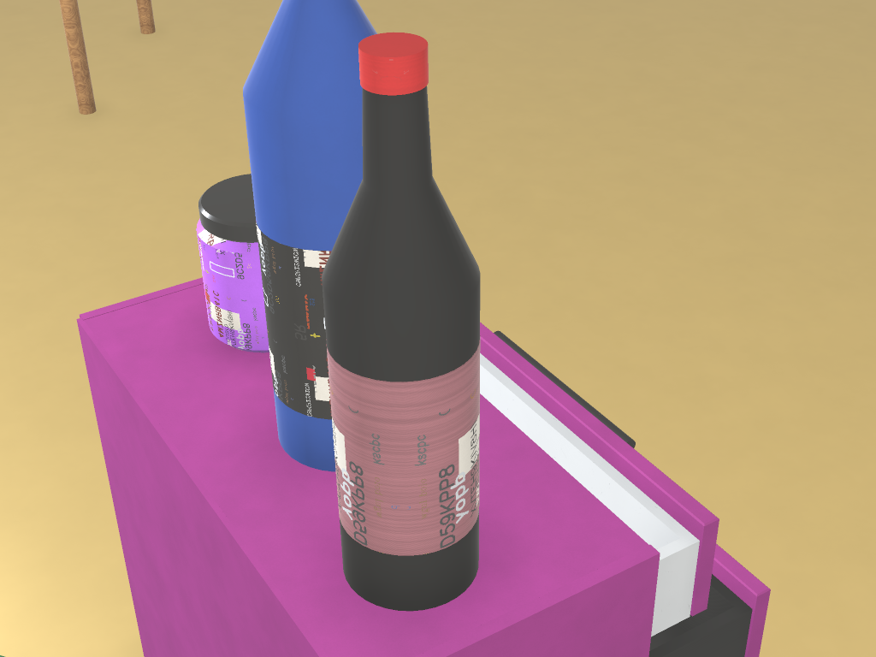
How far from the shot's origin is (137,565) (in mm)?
1018

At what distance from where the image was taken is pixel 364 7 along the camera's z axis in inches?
100.95

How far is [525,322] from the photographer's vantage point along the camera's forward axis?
1.580m

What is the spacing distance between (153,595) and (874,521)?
708mm

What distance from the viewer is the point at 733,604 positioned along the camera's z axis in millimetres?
836

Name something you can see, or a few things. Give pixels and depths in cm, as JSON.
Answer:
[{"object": "bottle", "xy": [403, 354], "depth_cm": 59.1}]

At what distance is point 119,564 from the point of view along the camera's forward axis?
4.036 ft

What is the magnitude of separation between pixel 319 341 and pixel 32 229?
1192mm

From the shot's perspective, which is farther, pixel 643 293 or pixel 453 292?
pixel 643 293

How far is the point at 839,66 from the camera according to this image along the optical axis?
2267mm

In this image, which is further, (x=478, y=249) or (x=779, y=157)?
(x=779, y=157)

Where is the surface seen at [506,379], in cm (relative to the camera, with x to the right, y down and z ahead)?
(4.8, 3.6, 90.1)

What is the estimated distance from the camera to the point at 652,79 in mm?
2229

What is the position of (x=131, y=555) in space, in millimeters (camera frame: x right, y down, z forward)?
(-247, 183, 1027)

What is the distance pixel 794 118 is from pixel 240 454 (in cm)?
152.4

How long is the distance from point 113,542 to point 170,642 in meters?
0.286

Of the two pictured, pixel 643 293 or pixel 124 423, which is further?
pixel 643 293

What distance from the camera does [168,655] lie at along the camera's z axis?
101.8 cm
